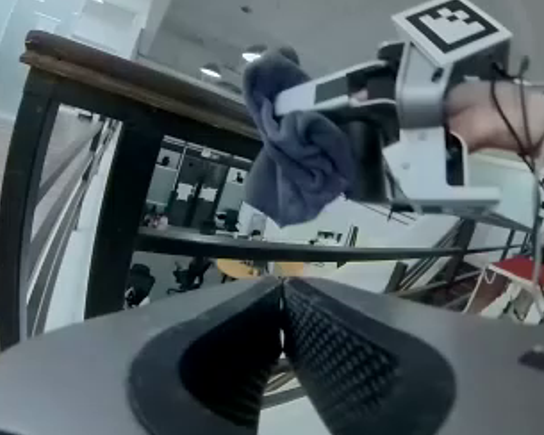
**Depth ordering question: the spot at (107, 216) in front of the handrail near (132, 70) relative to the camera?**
no

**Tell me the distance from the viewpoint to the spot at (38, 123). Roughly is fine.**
0.29 metres

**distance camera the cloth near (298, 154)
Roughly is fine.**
0.20 metres

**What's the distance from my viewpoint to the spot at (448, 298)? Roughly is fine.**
1.43 metres

